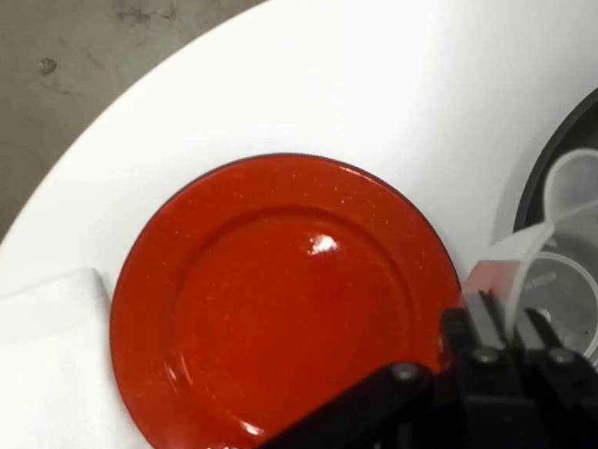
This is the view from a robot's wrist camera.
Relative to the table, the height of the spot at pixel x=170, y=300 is 1.6 cm.
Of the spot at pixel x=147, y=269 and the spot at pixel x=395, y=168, the spot at pixel x=395, y=168 is lower.
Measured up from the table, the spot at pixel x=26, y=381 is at 1.8 cm.
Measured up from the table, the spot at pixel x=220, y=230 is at 1.6 cm.
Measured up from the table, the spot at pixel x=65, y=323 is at 1.7 cm.
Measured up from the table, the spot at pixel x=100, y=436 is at 2.3 cm.
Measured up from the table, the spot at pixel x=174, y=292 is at 1.6 cm.
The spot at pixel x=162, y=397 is 2.2 cm above the table.
